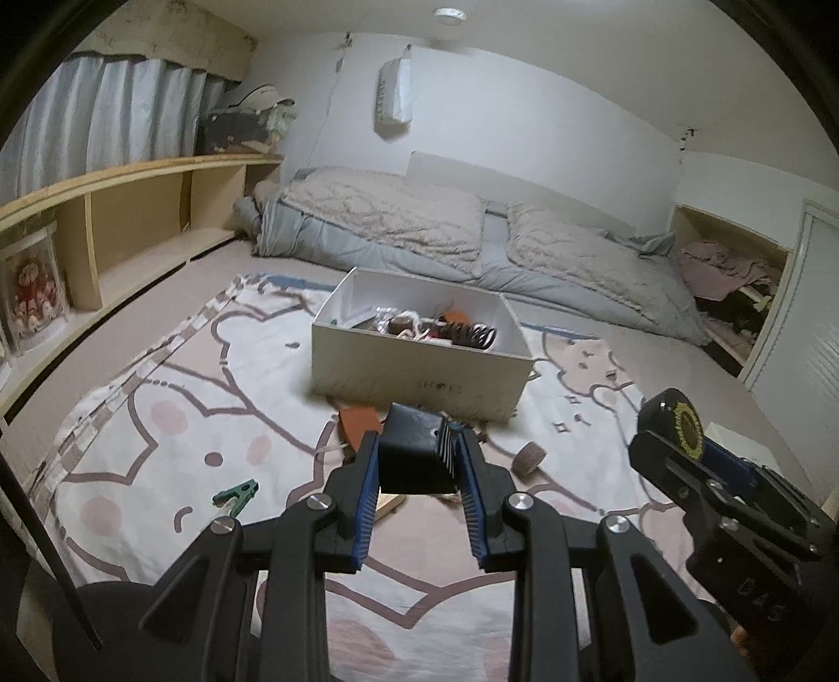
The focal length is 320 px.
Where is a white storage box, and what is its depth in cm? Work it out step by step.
Position in the image: (356, 365)
Edge pixels: (312, 329), (533, 360)
Apparent size = sqrt((533 - 312)**2 + (360 - 329)**2) = 223 px
Actual size ~ 29.1 cm
Distance from the camera = focal length * actual size / apparent size = 320 * 29.1 / 223 = 41.8 cm
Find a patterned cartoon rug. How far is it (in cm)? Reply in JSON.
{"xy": [216, 408], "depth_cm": 35.4}
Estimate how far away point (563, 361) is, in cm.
67.4
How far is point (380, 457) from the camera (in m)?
0.11
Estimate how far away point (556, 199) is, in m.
1.21
